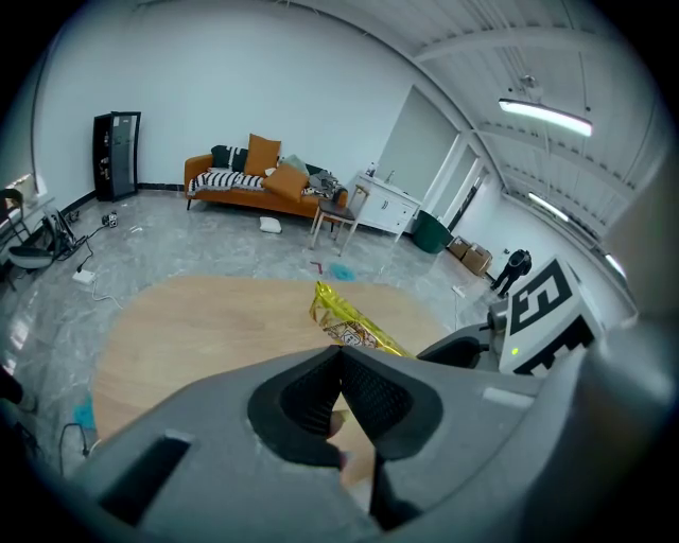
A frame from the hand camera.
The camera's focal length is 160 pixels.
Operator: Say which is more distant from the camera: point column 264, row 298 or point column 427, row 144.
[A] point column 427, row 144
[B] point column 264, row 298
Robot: A
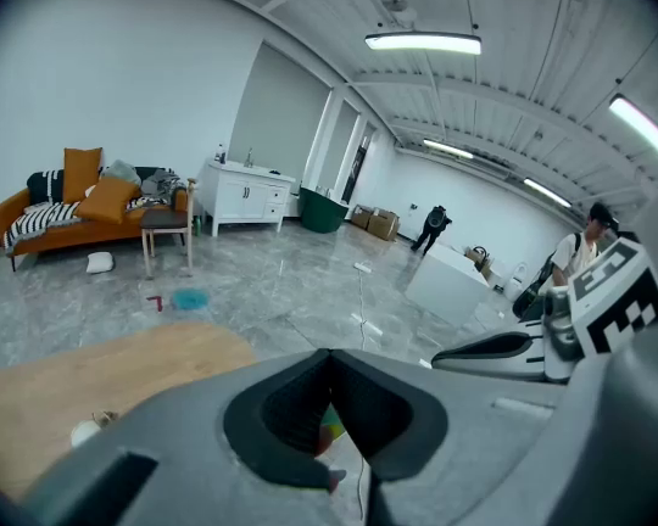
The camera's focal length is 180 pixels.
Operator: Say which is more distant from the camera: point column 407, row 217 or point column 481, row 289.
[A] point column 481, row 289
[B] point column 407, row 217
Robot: B
